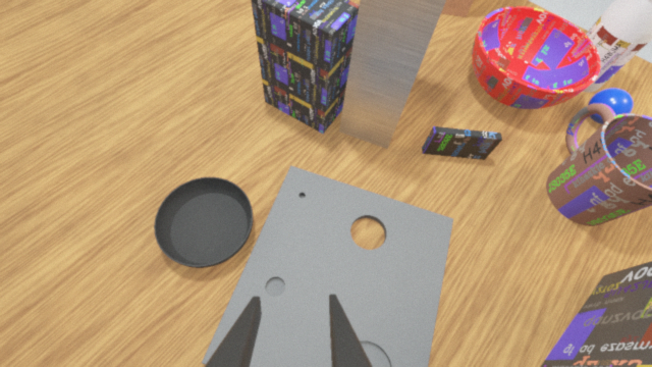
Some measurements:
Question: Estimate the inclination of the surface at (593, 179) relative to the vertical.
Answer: 4 degrees.

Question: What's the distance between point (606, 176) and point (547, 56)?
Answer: 205 mm.

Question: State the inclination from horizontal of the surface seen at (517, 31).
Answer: 67 degrees.

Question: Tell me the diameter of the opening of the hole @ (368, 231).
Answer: 33 mm.

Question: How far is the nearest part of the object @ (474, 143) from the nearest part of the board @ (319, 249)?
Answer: 66 mm.

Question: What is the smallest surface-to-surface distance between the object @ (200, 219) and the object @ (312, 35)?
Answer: 105 mm.

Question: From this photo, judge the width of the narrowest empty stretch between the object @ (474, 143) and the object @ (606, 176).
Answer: 63 mm.

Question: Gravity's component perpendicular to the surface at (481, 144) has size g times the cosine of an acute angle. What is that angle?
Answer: 90 degrees.

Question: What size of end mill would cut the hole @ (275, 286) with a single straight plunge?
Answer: 16 mm.

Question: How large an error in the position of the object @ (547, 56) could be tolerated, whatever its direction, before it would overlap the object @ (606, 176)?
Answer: 18 mm.

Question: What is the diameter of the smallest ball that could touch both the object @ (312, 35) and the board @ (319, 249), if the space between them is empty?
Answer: 52 mm.

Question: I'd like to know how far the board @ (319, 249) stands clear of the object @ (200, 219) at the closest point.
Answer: 8 mm.

